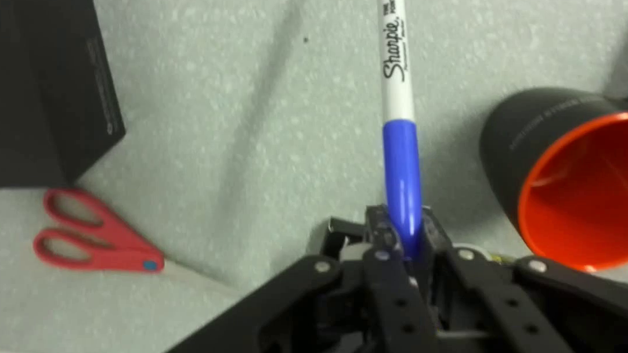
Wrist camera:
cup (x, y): [511, 139]
